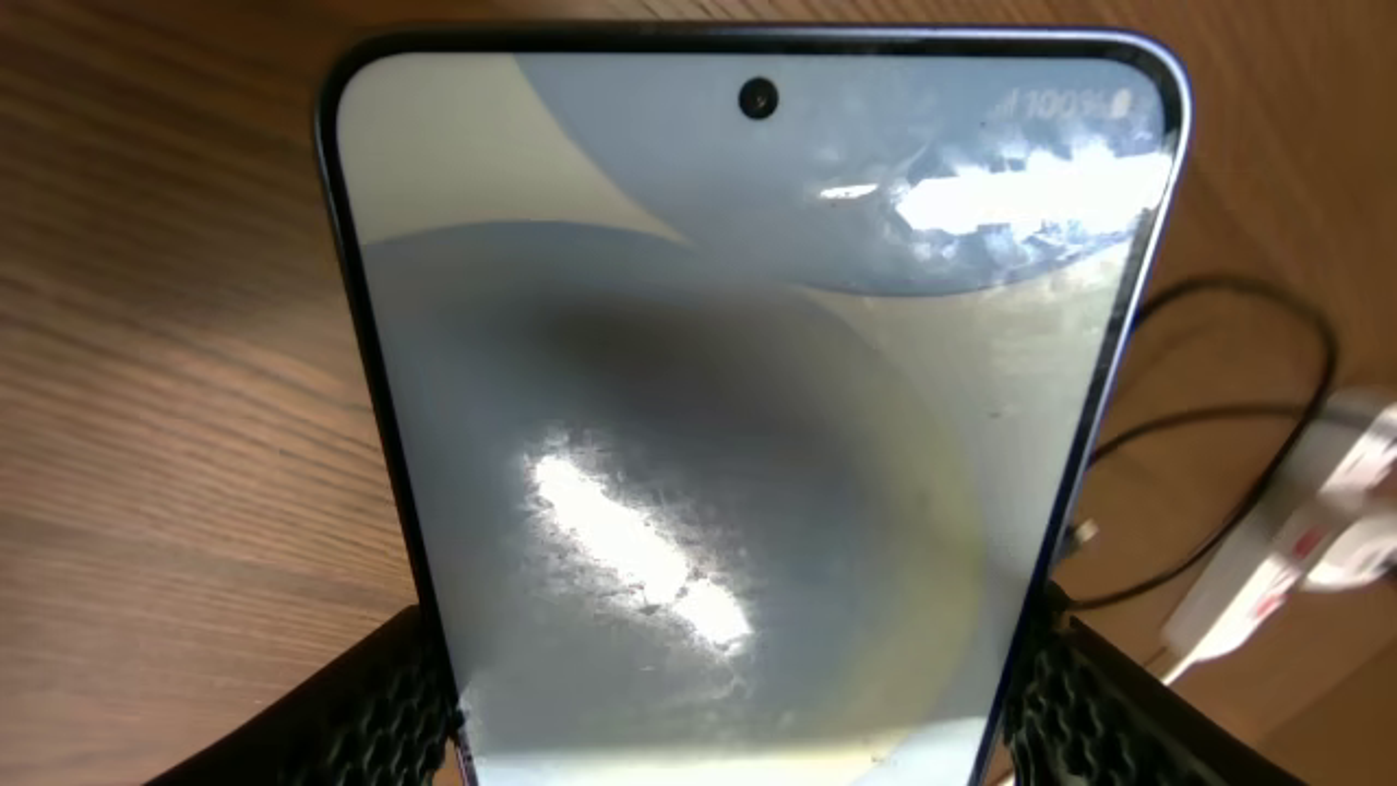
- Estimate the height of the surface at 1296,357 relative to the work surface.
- 0.000 m
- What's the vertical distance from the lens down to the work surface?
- 0.192 m
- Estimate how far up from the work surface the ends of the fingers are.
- 0.135 m
